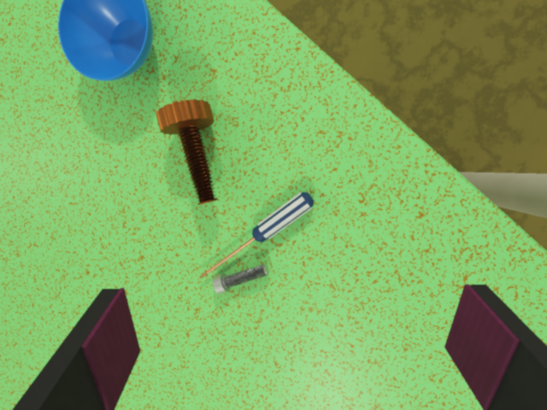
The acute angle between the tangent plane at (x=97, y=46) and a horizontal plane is 48 degrees.
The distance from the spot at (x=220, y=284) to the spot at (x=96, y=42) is 10.4 inches.
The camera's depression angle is 76 degrees.
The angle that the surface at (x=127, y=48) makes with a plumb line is 90 degrees.
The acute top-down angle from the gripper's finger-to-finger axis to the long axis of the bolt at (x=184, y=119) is 76 degrees.
